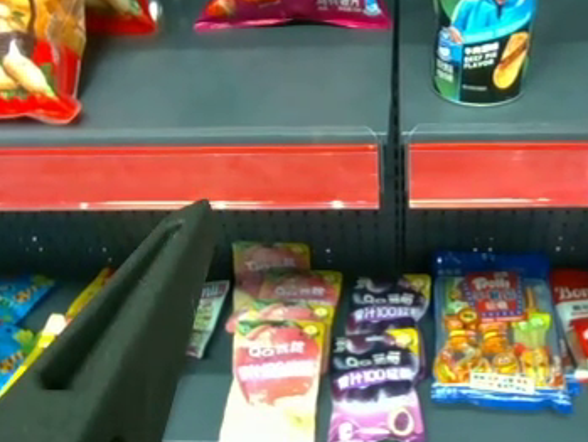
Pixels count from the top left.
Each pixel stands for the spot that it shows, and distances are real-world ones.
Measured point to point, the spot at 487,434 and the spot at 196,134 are 45.8 cm apart.
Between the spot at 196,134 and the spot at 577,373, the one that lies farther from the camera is the spot at 577,373.
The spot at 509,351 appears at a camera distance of 62.5 cm.
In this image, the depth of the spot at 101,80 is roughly 44.4 cm.
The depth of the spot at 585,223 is 71.8 cm.
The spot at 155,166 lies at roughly 36.5 cm from the camera.
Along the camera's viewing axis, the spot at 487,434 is 58.1 cm out.
